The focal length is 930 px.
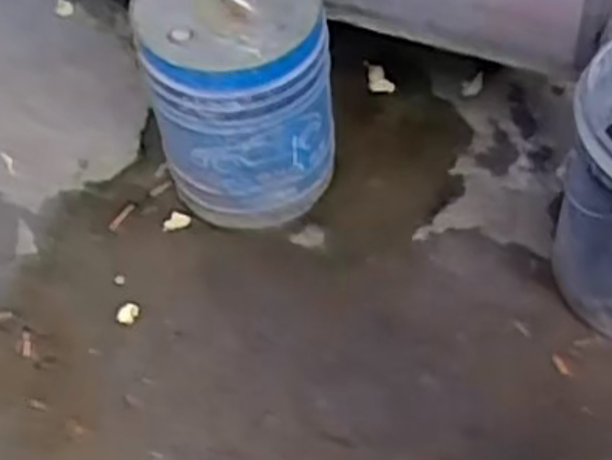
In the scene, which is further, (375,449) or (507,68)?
(507,68)

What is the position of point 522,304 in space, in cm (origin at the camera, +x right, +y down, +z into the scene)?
(33.1, 11.3, 139.5)

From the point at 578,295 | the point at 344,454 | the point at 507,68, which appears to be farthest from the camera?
the point at 507,68

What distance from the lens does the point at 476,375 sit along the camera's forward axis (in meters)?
1.32

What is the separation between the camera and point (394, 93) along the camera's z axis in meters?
1.72

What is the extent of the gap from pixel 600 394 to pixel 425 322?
273mm

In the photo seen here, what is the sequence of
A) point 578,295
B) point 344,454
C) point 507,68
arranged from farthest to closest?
point 507,68
point 578,295
point 344,454

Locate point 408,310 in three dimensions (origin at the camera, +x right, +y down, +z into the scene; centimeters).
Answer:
(15.1, 11.9, 135.8)

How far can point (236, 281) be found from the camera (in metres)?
1.45

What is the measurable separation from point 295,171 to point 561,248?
1.400 ft

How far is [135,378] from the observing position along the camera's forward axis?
4.450ft

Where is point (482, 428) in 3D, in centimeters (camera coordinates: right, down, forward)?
(24.9, 28.0, 128.4)

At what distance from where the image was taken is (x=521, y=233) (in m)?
1.46

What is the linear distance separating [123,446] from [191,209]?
411 mm

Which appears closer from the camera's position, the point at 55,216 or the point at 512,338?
the point at 512,338

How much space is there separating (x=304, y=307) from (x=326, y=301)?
1.38 inches

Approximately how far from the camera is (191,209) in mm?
1519

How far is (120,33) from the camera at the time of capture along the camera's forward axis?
1766 mm

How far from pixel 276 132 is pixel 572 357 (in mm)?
539

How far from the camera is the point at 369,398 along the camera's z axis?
1302mm

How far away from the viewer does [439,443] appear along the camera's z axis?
127.0 cm

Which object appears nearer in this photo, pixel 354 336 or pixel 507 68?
pixel 354 336

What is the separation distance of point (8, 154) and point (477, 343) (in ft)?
2.69
